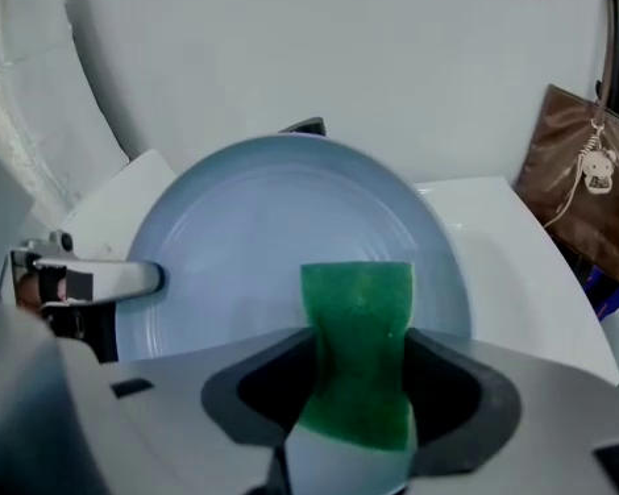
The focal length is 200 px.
For this image, determine the depth of the pale blue plate at (248, 240).
[a] 8.7 cm
[b] 14.4 cm
Answer: [b]
4.8 cm — is the green scrubber at (354, 337) closer than that to the camera?
[a] No
[b] Yes
Answer: [a]
Is the point at (426, 179) in excess of 20 cm from the lens?
[a] Yes
[b] No
Answer: [a]
